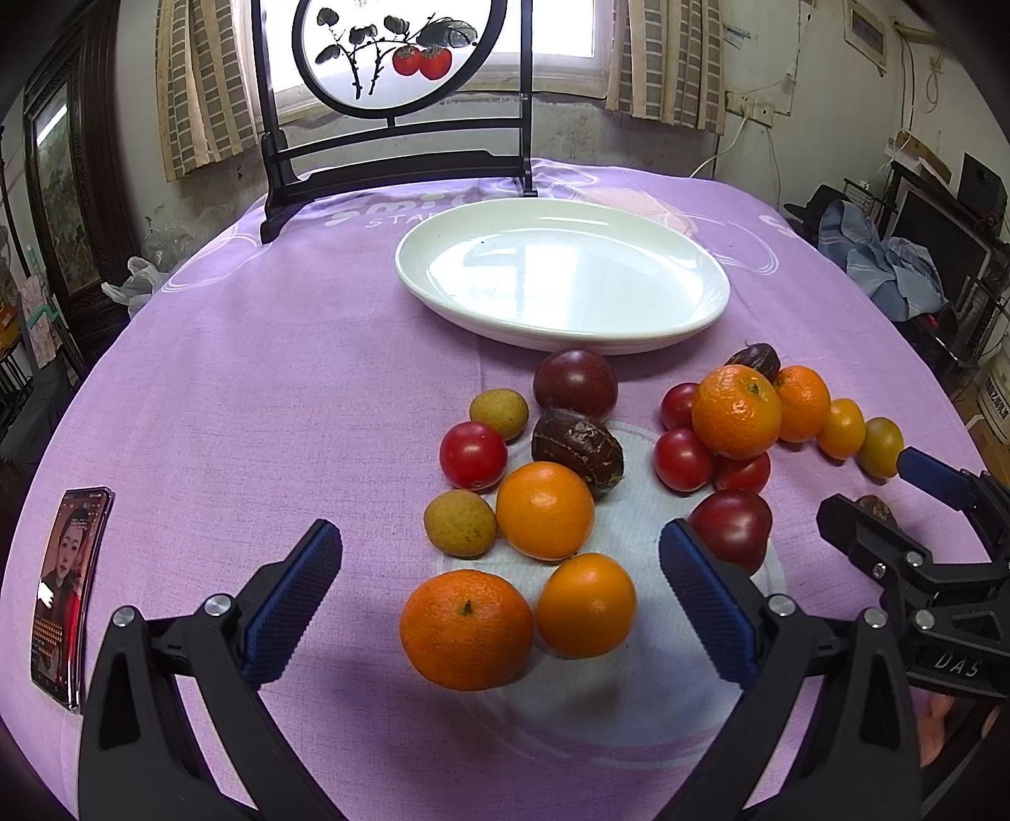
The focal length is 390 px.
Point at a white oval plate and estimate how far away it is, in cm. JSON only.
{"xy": [541, 275], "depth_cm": 29.4}
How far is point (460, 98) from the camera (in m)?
0.791
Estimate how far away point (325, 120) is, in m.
0.781
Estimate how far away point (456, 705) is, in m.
0.111
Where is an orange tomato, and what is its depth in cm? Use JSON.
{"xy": [587, 605], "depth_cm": 11.4}
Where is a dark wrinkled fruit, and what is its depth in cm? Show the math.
Pixel: (566, 437)
Endpoints: (536, 425), (623, 472)
Span in the image = sqrt((623 - 536)**2 + (472 - 425)**2) = 99 px
Physical span ~ 4.1 cm
Depth = focal length * physical span / span in the image = 390 * 4.1 / 99 = 16.2 cm
